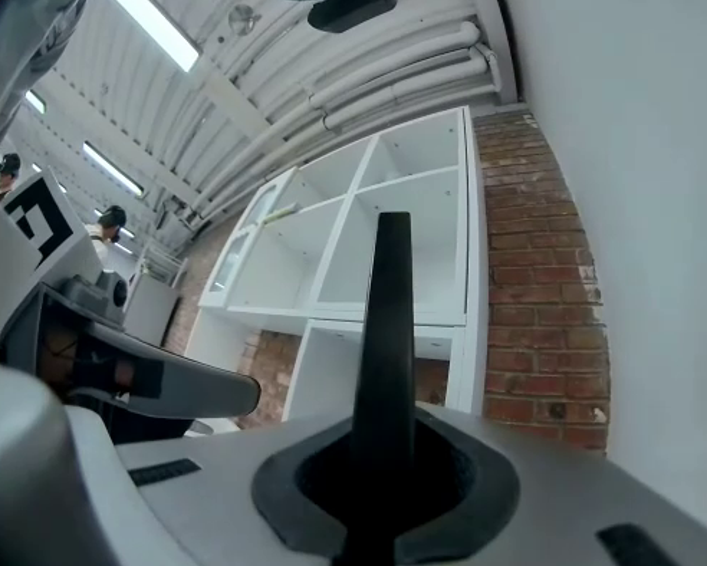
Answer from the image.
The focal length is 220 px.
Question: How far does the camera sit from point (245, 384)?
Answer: 12.4 centimetres.

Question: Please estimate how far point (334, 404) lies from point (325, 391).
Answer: 4.6 centimetres.

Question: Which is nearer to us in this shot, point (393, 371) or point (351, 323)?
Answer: Point (393, 371).

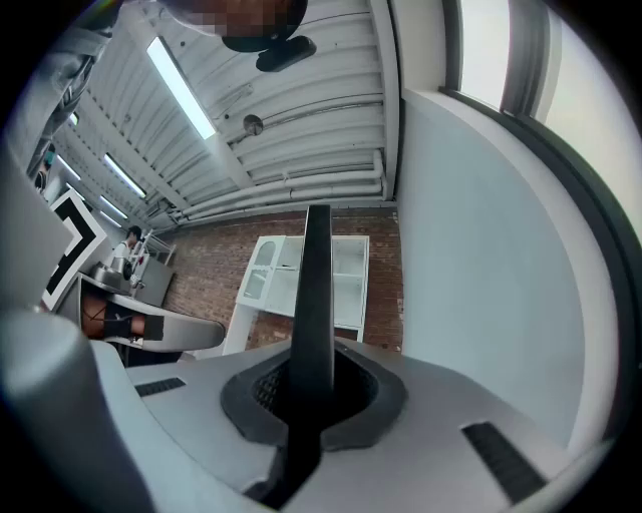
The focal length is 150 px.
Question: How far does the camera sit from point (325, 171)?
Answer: 175.0 centimetres.

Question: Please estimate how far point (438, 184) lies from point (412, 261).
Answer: 57.2 centimetres.

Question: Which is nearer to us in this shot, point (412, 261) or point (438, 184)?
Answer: Point (438, 184).

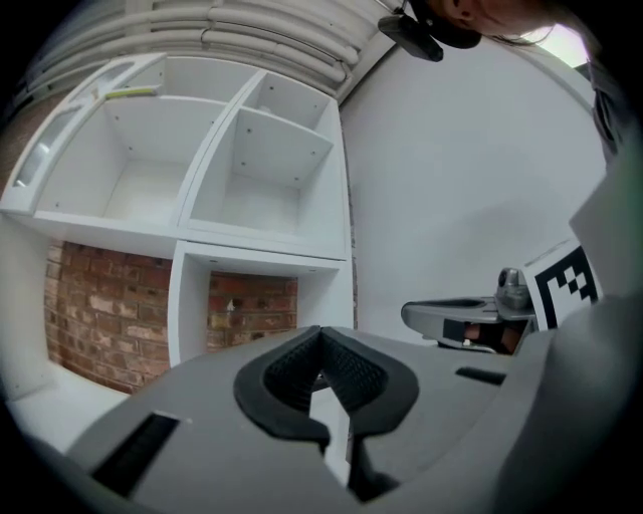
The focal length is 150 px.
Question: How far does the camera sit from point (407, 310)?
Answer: 15.0 centimetres.

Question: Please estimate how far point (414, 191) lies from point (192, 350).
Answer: 77.7 centimetres.

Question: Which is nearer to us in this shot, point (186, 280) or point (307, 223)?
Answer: Point (186, 280).

